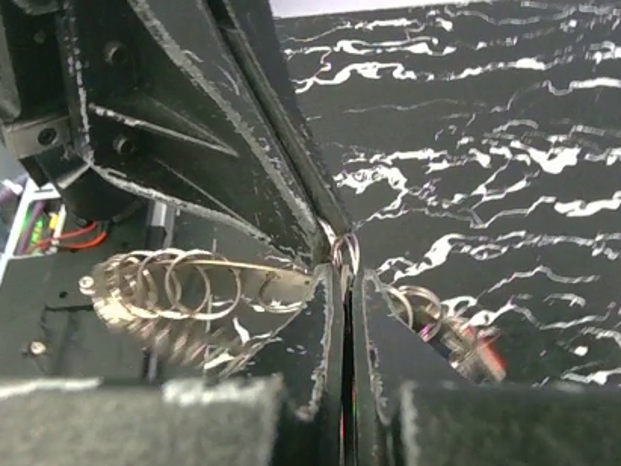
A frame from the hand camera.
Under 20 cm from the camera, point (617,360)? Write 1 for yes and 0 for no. 0
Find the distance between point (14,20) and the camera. Its depth is about 16.3 cm.
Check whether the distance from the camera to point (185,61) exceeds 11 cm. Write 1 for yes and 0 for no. 1
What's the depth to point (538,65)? About 55.5 cm.
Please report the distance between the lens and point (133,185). I'd say 18.7 cm.
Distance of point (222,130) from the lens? Around 16.3 cm.
